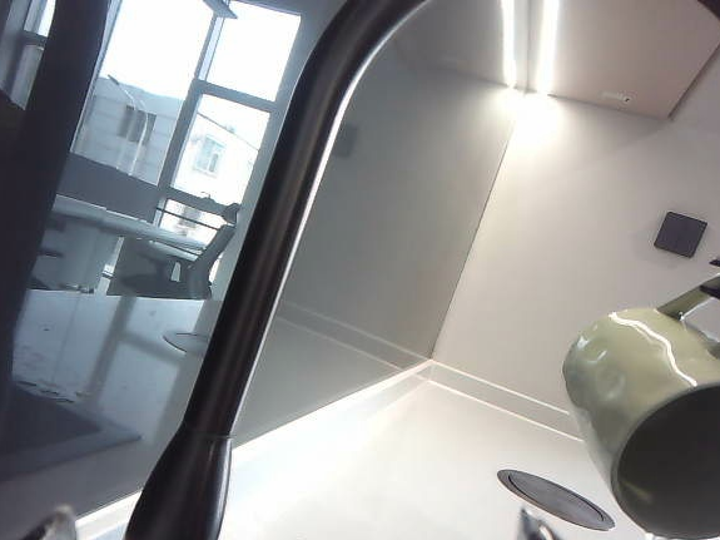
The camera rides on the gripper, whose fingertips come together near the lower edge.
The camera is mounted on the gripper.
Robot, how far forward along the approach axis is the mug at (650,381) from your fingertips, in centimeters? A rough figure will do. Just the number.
16
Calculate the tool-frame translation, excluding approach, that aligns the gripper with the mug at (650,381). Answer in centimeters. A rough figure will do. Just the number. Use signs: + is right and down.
+15, +9
